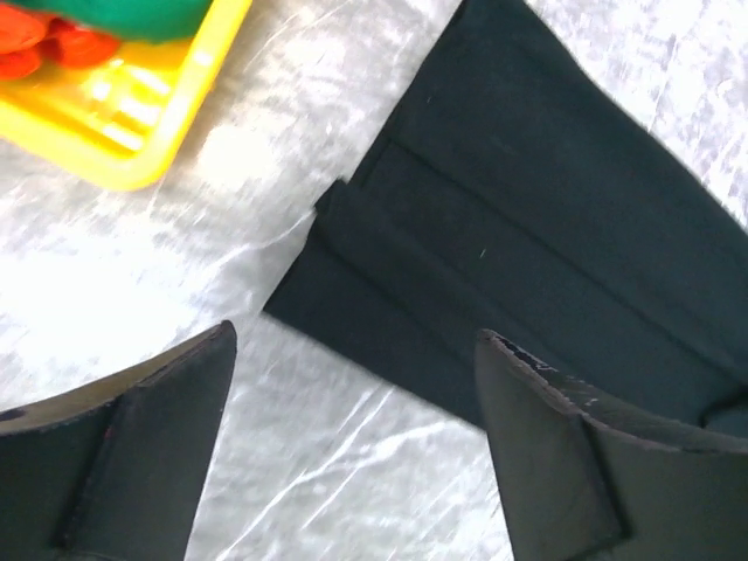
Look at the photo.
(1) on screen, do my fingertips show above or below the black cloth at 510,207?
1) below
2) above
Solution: 1)
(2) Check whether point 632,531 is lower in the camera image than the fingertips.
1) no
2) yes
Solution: 2)
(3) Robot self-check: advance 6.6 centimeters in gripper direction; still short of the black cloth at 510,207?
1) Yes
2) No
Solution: 1)
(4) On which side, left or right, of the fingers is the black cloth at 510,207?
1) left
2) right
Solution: 2)
